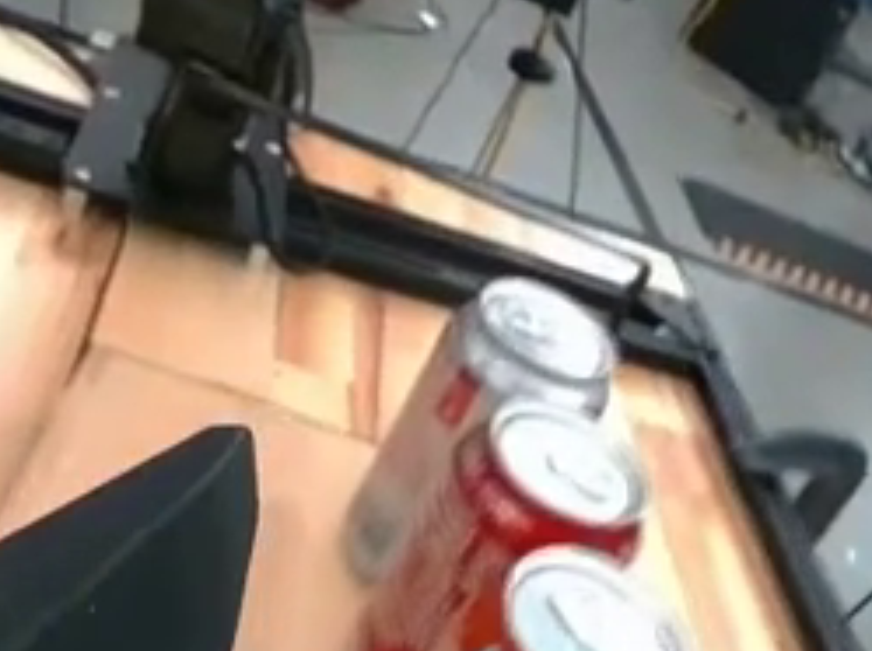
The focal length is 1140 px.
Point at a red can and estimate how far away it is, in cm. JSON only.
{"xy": [541, 488], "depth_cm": 33.4}
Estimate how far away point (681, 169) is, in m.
3.705
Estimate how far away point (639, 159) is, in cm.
358.8
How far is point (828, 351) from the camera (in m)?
3.002
